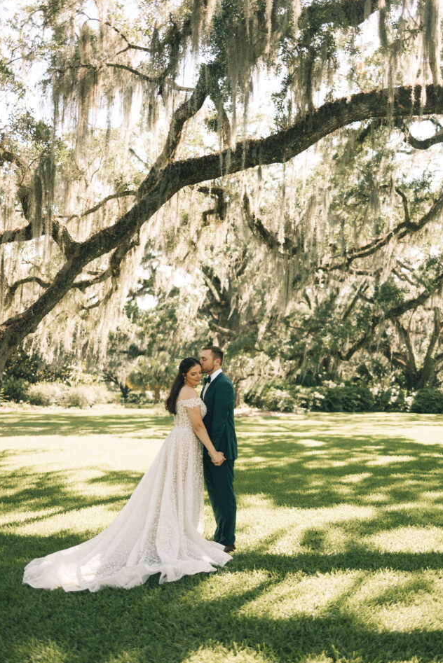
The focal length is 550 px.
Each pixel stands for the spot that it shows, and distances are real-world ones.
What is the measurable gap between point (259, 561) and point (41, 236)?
5111 millimetres

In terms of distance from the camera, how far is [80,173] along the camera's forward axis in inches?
300

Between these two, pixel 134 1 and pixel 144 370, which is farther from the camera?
pixel 144 370

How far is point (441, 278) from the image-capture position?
10658 millimetres

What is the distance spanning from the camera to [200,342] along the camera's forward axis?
22.1 metres

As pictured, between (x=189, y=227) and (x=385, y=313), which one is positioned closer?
(x=189, y=227)

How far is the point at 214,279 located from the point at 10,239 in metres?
12.9

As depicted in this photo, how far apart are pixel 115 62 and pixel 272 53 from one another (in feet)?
6.28

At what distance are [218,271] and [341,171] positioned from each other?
693cm

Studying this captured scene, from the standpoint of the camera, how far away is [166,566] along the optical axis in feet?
11.8

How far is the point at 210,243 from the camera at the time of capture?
36.5ft

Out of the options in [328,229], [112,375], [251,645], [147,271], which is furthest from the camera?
[112,375]

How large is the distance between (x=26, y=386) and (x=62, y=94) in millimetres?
13994

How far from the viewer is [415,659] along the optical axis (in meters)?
2.55

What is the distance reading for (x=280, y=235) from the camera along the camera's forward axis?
8050 mm

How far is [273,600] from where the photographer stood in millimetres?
3212

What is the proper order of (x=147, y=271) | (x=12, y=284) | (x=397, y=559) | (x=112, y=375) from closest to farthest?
1. (x=397, y=559)
2. (x=12, y=284)
3. (x=147, y=271)
4. (x=112, y=375)

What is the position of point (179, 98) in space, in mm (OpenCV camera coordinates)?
(-483, -2704, 6404)

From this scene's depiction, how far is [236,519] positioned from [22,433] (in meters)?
7.61

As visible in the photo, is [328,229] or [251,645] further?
[328,229]

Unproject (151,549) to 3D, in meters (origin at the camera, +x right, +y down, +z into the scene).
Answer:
(-0.48, 1.50, 3.81)

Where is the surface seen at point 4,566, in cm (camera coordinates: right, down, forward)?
(-150, 163, 383)

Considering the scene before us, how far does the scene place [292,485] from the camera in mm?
6532
